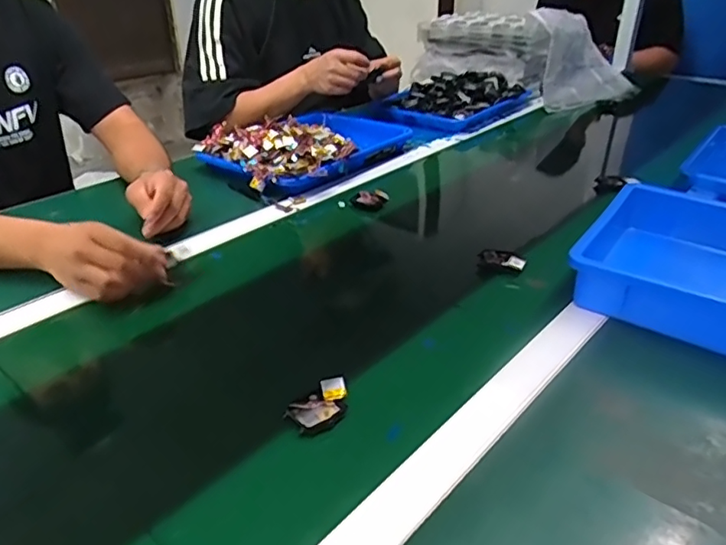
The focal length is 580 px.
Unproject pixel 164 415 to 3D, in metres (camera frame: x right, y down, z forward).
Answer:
(-0.402, 0.289, 1.169)

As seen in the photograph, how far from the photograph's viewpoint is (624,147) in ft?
6.501

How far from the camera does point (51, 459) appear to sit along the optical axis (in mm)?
1094

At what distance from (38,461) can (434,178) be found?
1.745m

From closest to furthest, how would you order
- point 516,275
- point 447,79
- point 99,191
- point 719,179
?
point 516,275
point 719,179
point 99,191
point 447,79

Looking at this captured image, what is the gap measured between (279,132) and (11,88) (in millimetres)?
421

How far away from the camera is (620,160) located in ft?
6.563

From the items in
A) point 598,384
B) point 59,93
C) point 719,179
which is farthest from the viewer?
point 59,93

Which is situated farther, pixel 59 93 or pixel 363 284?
pixel 363 284

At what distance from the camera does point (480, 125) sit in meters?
1.167

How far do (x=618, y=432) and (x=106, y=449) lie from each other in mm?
992

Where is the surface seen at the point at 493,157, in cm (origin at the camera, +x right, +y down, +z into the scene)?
(33.7, -29.7, 148.5)

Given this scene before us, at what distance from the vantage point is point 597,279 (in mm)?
578

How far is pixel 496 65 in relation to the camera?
138.7 centimetres

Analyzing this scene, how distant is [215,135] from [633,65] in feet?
4.812

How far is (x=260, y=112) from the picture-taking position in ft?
3.707

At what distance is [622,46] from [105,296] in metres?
1.544

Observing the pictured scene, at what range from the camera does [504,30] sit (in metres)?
1.360

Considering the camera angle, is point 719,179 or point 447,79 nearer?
point 719,179

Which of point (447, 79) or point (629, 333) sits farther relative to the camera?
point (447, 79)

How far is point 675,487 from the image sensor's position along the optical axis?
420mm

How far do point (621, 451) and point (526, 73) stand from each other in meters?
1.081

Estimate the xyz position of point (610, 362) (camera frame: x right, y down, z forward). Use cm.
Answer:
(23.9, 8.7, 55.5)
